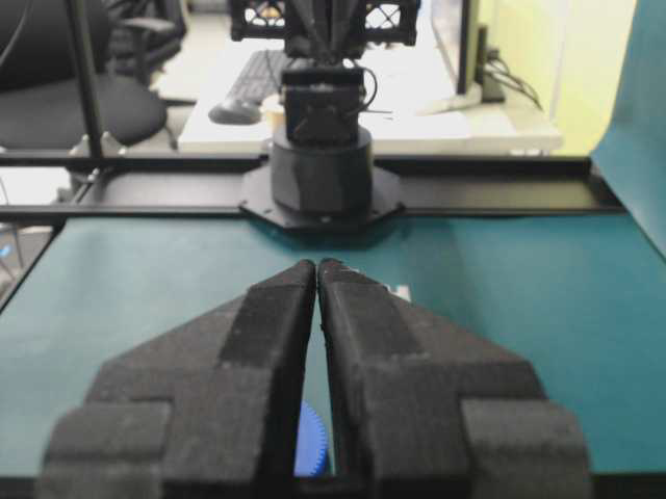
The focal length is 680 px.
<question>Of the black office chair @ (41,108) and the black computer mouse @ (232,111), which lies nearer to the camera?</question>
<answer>black computer mouse</answer>
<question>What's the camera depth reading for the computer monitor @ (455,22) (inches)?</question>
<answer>46.7</answer>
